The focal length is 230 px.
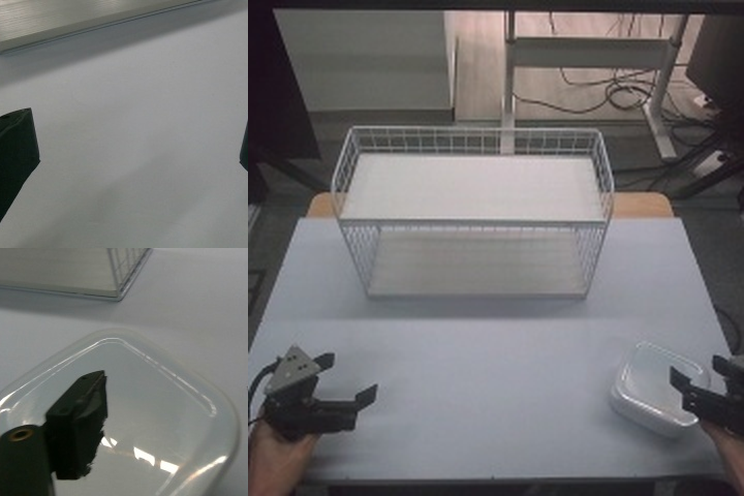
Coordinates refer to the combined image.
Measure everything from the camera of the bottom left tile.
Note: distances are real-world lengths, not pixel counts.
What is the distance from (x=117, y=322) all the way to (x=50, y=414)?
0.727 feet

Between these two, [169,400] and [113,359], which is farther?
[113,359]

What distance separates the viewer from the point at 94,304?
310 millimetres

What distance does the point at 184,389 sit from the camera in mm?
205

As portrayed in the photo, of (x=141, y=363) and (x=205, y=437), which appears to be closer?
(x=205, y=437)

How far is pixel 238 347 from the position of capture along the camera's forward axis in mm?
222

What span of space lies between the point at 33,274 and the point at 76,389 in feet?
1.093

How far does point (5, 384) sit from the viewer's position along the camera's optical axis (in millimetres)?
252

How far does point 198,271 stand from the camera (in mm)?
318

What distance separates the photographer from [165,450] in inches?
6.93

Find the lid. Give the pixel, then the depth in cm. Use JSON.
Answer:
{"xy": [113, 419], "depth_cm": 20.2}

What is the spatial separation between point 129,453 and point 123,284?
0.736 ft

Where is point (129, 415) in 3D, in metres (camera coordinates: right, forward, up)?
(0.006, 0.201, -0.039)

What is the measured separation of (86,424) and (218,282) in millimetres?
295

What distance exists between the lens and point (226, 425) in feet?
0.580

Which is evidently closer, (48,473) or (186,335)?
(48,473)

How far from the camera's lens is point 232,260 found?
319mm

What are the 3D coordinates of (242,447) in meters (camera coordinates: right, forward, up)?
(0.093, 0.164, -0.060)
